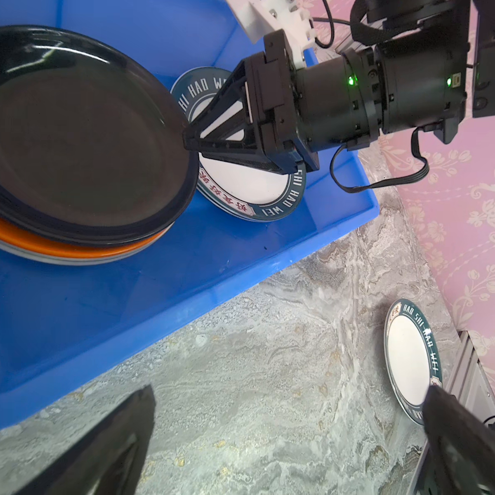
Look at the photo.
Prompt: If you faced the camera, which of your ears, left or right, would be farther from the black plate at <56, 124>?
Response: left

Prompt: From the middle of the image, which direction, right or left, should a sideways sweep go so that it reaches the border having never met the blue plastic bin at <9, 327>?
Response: right

